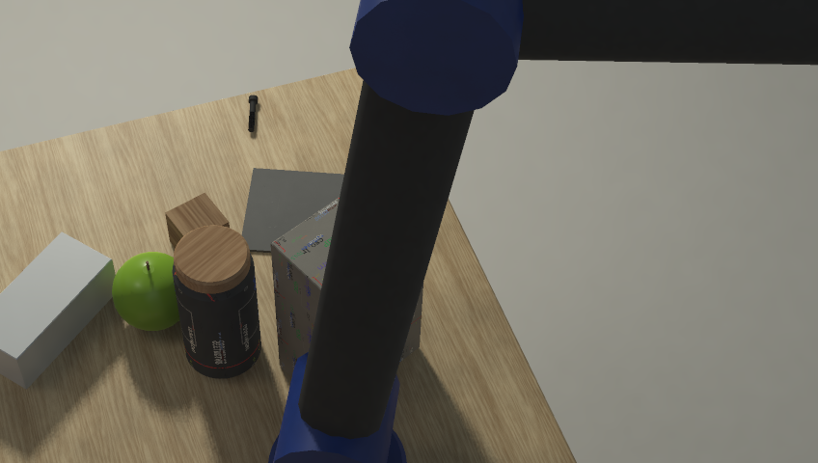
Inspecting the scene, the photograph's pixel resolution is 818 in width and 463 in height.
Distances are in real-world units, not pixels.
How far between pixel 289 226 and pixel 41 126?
1004 mm

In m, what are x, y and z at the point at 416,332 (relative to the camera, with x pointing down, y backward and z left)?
(0.087, -1.257, -0.006)

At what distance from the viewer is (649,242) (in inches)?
84.07

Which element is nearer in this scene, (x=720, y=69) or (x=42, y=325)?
(x=42, y=325)

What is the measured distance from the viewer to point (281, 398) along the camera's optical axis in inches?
49.05

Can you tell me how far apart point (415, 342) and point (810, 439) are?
34.23 inches

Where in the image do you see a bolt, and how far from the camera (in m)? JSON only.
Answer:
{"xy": [252, 113], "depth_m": 1.440}

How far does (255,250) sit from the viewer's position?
1341 mm

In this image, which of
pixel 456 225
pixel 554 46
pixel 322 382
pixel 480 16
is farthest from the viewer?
pixel 456 225

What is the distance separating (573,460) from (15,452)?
0.462m

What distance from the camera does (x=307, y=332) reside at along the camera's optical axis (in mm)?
1173

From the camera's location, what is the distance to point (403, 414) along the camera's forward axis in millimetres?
1240

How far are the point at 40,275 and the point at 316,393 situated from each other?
13.44 inches

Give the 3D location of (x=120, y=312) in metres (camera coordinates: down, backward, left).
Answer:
(0.069, -1.256, 0.249)

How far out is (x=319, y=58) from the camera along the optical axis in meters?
2.350

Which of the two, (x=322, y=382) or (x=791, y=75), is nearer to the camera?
(x=322, y=382)

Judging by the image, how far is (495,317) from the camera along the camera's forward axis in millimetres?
1305

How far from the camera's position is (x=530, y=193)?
7.175 feet
